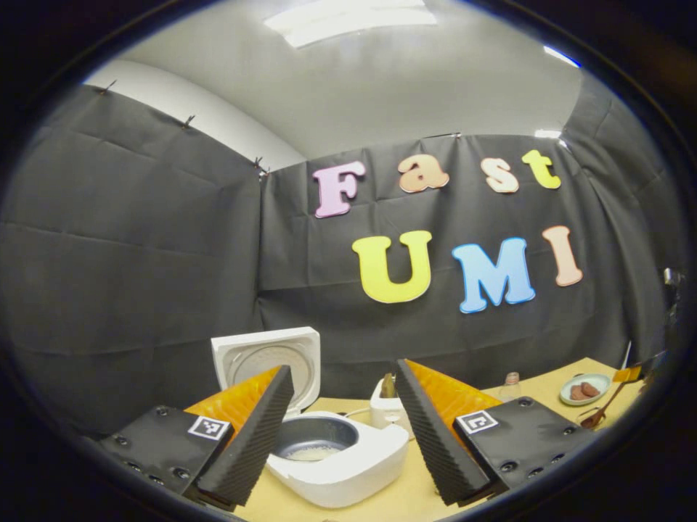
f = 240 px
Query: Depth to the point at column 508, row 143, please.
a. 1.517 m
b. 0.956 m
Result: b
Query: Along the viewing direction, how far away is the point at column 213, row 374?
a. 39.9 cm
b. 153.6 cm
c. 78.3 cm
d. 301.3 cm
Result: c
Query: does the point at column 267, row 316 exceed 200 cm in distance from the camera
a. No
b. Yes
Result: a
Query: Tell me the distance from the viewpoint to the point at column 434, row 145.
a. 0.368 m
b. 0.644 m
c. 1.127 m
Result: c
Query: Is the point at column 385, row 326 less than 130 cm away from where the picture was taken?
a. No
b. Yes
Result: b
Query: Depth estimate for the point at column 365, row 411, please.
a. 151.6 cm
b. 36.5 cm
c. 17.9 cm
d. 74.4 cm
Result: d
